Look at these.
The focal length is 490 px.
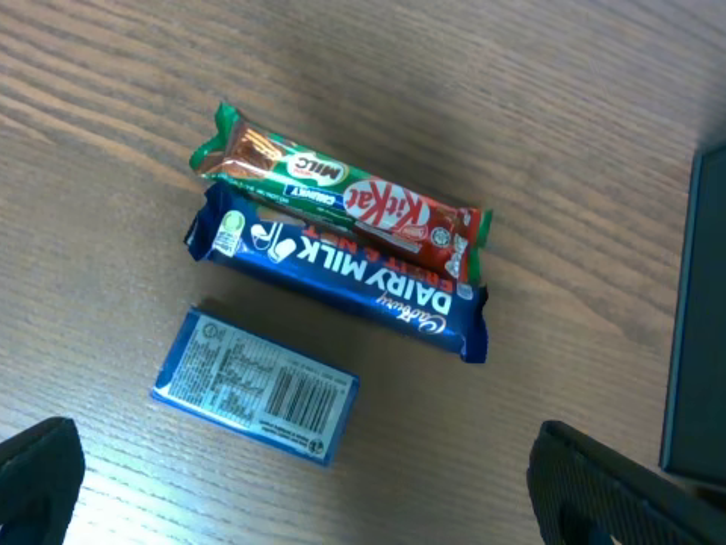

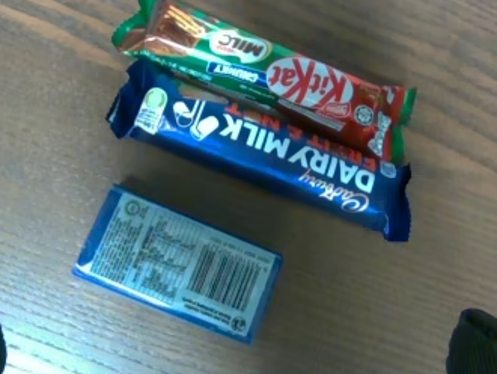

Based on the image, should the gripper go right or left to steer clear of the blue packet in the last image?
right
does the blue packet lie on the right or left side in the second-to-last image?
left
